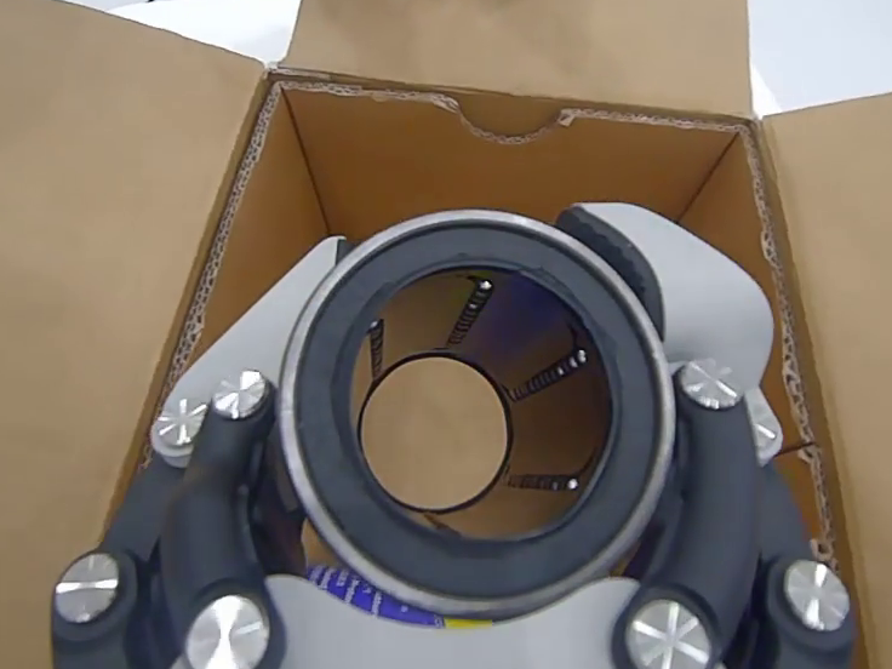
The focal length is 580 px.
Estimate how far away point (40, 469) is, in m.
0.175
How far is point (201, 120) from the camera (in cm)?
24.8
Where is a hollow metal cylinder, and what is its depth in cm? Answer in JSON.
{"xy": [474, 242], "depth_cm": 8.5}
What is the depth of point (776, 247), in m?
0.237
